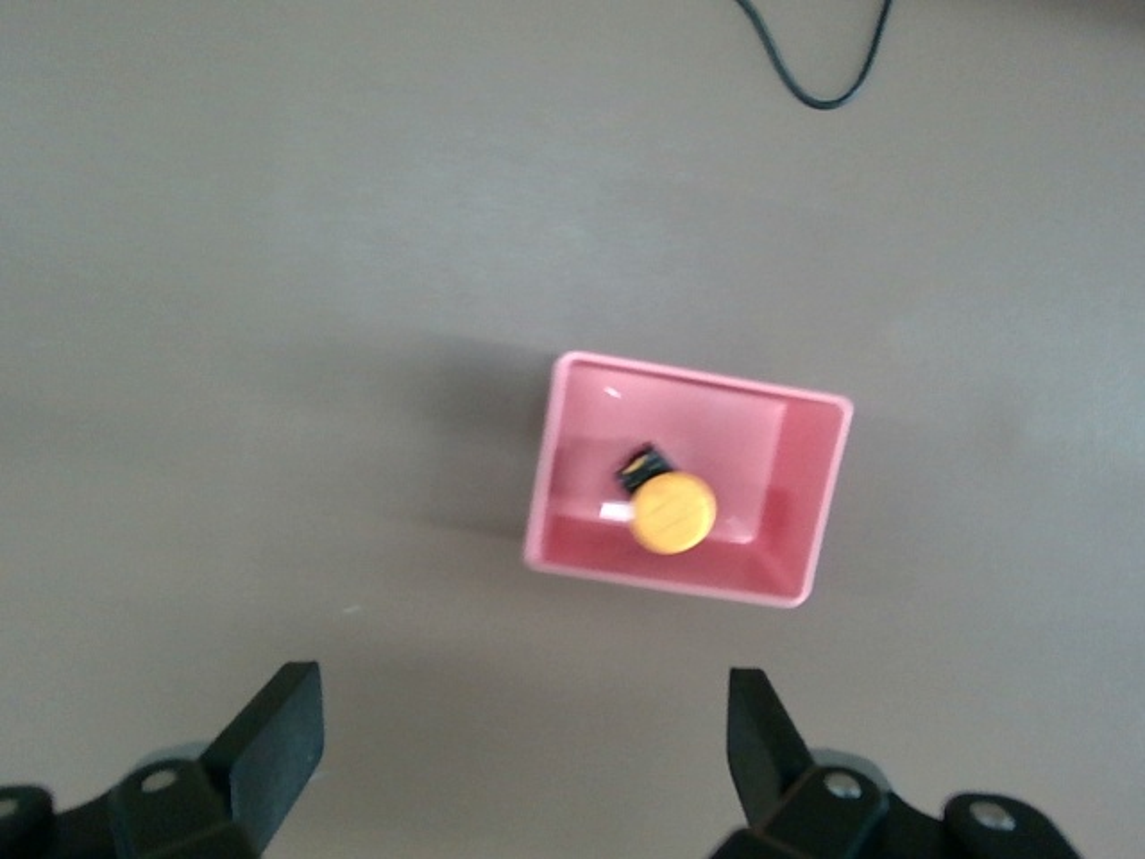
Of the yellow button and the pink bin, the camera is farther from the pink bin.
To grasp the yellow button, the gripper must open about 1.5 in.
